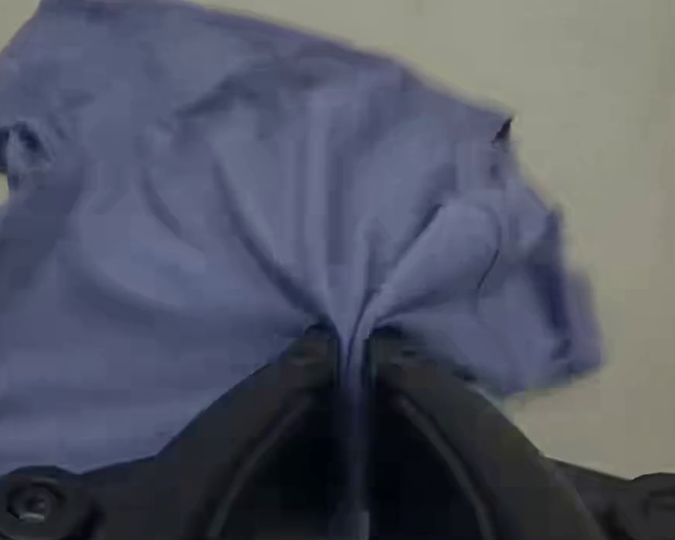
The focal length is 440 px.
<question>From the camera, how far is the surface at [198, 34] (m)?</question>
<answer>0.234 metres</answer>
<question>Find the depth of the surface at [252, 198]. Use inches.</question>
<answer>6.5 inches</answer>
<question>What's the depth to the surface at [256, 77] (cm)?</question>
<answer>20.0 centimetres</answer>
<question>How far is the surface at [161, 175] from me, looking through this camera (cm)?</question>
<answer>17.1 centimetres</answer>
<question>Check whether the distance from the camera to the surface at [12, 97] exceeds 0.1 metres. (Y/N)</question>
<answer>Y</answer>
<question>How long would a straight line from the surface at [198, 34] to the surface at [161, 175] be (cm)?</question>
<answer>12.3 centimetres</answer>
